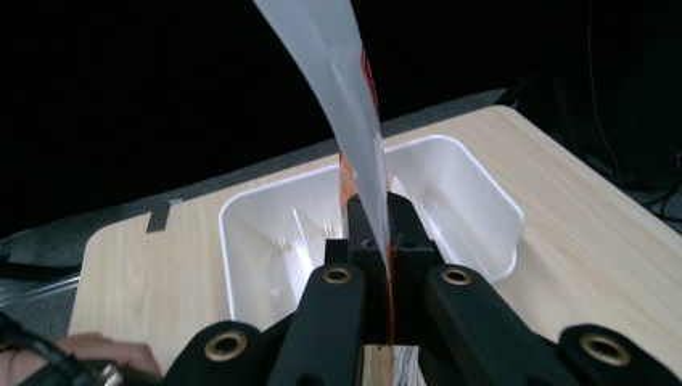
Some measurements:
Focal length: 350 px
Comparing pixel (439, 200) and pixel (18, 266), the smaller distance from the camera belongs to pixel (439, 200).
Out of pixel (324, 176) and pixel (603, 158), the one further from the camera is pixel (603, 158).
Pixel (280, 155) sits 47.2in from the camera.
